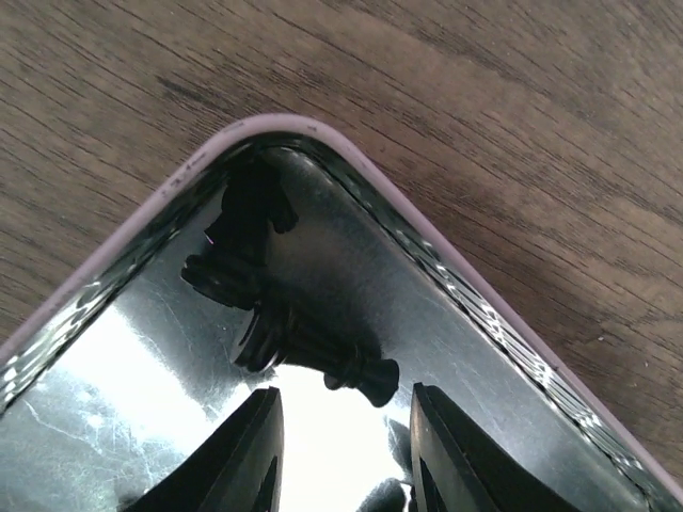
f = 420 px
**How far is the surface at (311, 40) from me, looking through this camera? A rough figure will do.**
Roughly 4 inches.

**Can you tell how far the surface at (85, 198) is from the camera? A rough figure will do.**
4 inches or so.

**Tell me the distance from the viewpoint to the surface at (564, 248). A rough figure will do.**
It's about 5 inches away.

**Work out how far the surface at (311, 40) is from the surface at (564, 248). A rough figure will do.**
3 inches or so.

